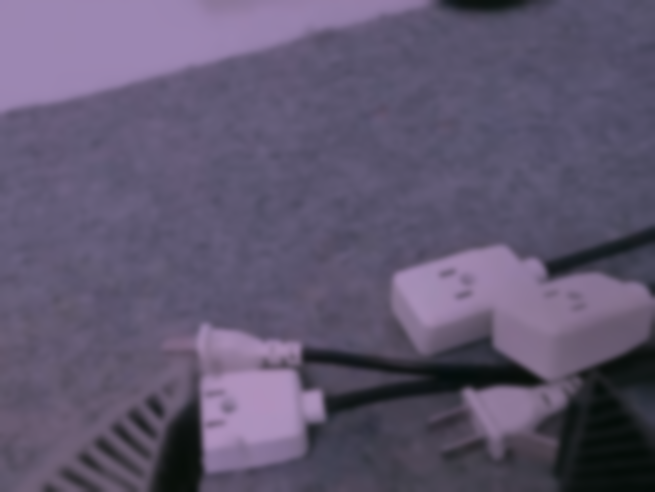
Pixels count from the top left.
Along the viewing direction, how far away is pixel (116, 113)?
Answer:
413 millimeters
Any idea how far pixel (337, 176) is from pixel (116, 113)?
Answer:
150 millimeters
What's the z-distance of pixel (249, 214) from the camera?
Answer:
337 millimeters
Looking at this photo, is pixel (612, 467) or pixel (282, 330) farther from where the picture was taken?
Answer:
Pixel (282, 330)
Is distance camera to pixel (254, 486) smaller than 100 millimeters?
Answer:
No
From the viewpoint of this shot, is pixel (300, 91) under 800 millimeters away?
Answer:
Yes
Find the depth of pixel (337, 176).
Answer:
347 millimeters
